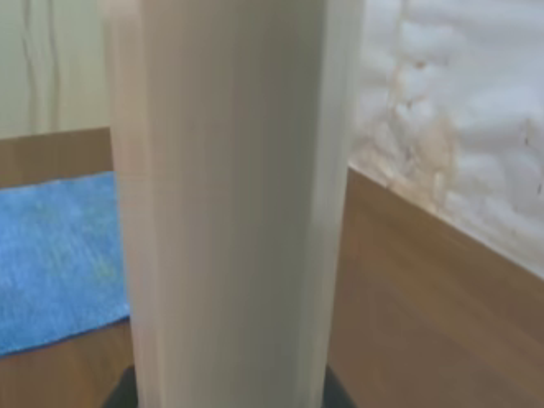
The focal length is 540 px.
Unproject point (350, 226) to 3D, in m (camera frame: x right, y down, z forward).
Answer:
(0.085, 0.024, 0.602)

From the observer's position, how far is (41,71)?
54.71 inches

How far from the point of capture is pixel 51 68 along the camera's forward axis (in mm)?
1400

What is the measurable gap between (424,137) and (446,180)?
0.183 feet

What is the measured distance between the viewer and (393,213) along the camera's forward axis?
2.092 ft

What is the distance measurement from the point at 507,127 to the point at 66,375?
0.457 meters

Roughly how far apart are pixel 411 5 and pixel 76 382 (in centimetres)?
52.3

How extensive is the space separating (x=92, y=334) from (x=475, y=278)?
34.9 cm

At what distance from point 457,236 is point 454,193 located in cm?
4.9

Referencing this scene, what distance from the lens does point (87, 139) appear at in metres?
0.803

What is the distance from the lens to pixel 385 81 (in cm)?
67.5

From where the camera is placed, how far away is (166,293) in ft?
0.203

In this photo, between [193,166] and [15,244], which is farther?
[15,244]

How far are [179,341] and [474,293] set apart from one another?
1.570 feet

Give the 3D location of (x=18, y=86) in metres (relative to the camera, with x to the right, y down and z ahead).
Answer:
(-0.670, -0.312, 1.372)

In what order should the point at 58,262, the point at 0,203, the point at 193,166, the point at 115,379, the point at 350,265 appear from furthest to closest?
the point at 0,203, the point at 350,265, the point at 58,262, the point at 115,379, the point at 193,166

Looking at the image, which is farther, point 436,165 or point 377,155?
point 377,155

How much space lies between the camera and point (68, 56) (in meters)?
1.411

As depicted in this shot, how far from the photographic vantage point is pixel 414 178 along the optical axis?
25.97 inches

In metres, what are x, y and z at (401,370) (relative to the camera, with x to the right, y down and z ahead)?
(0.094, 0.123, 0.404)

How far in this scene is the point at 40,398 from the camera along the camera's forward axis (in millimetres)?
348

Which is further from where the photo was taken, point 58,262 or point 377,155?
point 377,155

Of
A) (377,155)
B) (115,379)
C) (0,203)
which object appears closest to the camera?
(115,379)
